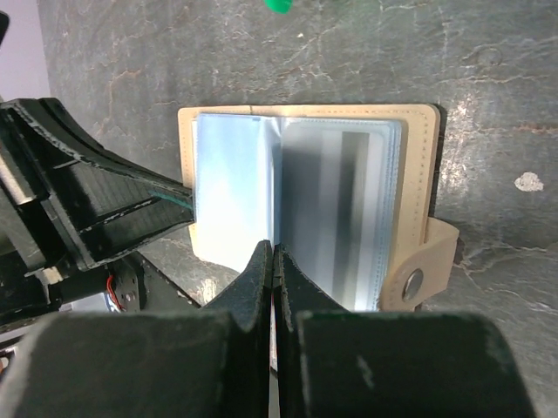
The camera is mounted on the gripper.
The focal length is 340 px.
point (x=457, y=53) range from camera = 113 millimeters
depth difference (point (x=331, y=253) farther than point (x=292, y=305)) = 77 millimeters
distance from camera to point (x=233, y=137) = 192 millimeters
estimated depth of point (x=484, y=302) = 121 millimeters
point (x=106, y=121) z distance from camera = 368 millimeters
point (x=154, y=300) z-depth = 351 millimeters
